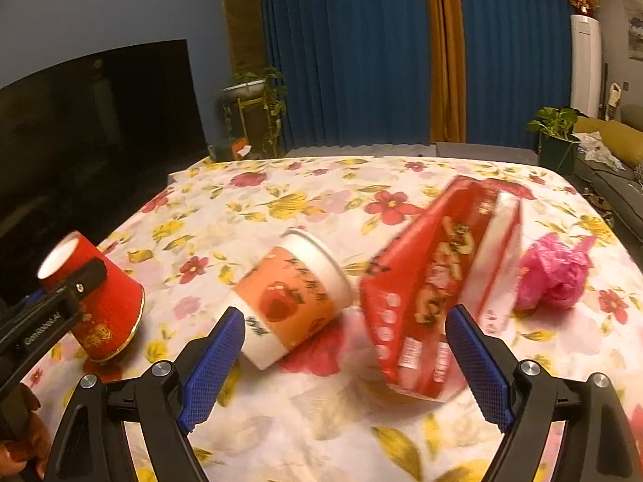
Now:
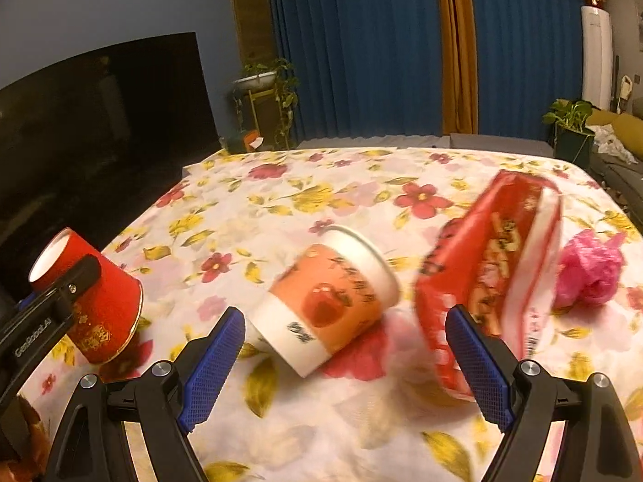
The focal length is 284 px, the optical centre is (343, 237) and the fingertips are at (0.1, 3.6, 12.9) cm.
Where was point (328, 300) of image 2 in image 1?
[282, 298]
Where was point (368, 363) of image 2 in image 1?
[324, 360]
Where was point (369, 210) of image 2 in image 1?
[339, 217]
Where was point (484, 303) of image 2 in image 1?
[433, 304]
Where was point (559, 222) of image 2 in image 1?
[519, 226]
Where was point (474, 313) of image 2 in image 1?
[423, 313]
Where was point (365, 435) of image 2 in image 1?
[319, 427]
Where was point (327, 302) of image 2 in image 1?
[281, 299]
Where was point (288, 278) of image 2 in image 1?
[249, 278]
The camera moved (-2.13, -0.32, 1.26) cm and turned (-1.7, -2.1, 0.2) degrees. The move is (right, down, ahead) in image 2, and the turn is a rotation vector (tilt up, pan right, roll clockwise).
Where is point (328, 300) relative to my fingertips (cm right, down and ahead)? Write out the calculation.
In image 1: (282, 298)
Lens distortion: small
Corrected for the turn = (282, 298) rotated by (1.7, 2.1, -0.2) degrees = (293, 289)
Shift in x = 293 - 328 = -35 px
Pixels from centre = 293 - 343 = -50 px
Depth = (focal length * move right - pixels from centre * move ahead) / shift = (284 * (-2.13) - (-50) * 1.26) / (-35) = (-604.92 - (-63)) / (-35) = -541.92 / (-35) = 15.5 cm
Right of the camera = (x - centre x) * depth / focal length = (328 - 343) * 15.5 / 284 = -0.8 cm
Down from the camera = (y - centre y) * depth / focal length = (300 - 237) * 15.5 / 284 = 3.4 cm
From the fingertips = (right, down, depth) - fingertips = (-0.8, 3.4, 15.5) - (0.1, 3.6, 12.9) = (-0.9, -0.2, 2.6) cm
Between the fingers? no
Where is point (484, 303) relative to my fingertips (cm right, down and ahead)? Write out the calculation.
In image 1: (433, 304)
Lens distortion: too large to triangulate
Depth ≈ 14.5 cm
Right of the camera ≈ 8.0 cm
Down from the camera ≈ 3.8 cm
From the fingertips = (right, down, depth) - fingertips = (8.0, 3.8, 14.5) - (0.1, 3.6, 12.9) = (7.9, 0.2, 1.6) cm
Between the fingers? no
